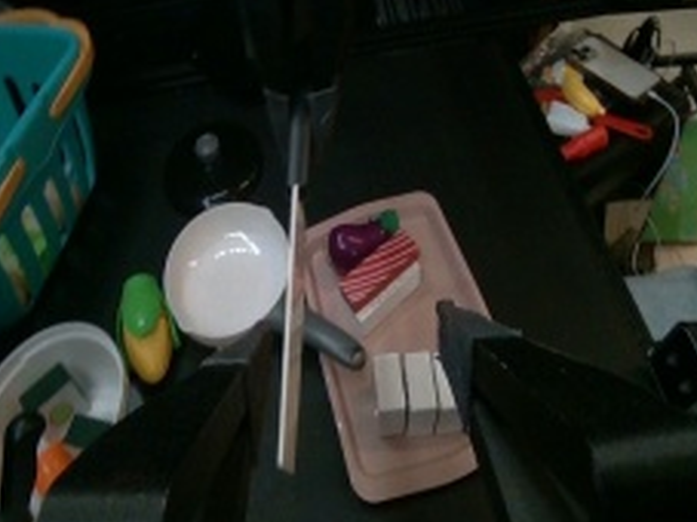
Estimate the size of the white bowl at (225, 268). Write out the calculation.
Physical span ≈ 10.7 cm
Edges: (184, 229), (267, 312)
Span in the image = √((267 − 184)² + (312 − 229)²) = 117 px
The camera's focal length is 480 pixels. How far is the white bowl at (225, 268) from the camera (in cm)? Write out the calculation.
Depth = focal length × physical span / span in the image = 480 × 10.7 / 117 = 43.9 cm
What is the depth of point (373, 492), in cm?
35.4
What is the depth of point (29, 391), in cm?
38.5
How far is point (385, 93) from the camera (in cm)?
60.1
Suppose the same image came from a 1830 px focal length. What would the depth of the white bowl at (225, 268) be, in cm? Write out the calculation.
Depth = focal length × physical span / span in the image = 1830 × 10.7 / 117 = 167.4 cm
